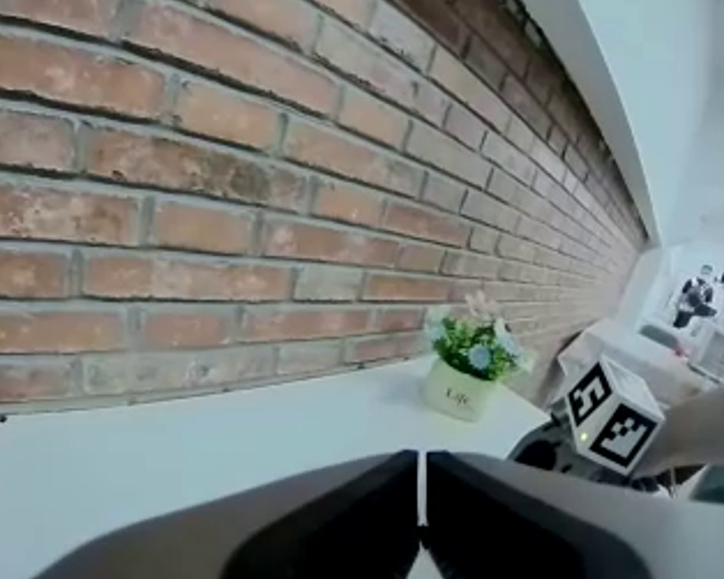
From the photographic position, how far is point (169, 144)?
305 millimetres

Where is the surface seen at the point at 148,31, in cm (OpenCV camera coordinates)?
(-19.6, -22.6, 24.8)

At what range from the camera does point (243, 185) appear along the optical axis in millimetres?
367

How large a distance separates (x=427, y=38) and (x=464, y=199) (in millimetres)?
288

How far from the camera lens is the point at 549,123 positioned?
27.17 inches

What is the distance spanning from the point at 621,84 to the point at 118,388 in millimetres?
1005

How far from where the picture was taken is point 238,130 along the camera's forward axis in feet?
1.113

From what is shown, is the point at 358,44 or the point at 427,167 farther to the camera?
the point at 427,167

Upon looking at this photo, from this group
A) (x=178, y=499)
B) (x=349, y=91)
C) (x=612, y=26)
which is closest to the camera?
(x=178, y=499)

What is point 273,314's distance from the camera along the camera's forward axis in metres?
0.458

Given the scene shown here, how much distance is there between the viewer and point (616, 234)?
1.499 meters

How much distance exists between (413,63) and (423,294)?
392 mm

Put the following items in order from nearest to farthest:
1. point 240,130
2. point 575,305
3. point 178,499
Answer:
1. point 178,499
2. point 240,130
3. point 575,305

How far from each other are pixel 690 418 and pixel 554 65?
734 millimetres

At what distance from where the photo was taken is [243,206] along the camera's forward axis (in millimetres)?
377

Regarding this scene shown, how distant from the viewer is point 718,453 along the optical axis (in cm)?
20.2

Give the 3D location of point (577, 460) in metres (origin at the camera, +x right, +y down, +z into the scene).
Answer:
(0.203, 0.168, 0.278)

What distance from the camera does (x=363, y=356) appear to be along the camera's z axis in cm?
60.7

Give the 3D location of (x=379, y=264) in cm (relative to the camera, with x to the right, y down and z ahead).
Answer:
(2.7, -4.0, 54.2)

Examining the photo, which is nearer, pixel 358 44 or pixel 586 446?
pixel 586 446

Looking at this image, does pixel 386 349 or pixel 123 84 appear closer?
pixel 123 84

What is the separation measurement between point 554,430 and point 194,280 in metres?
0.427

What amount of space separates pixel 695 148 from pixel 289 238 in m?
3.333
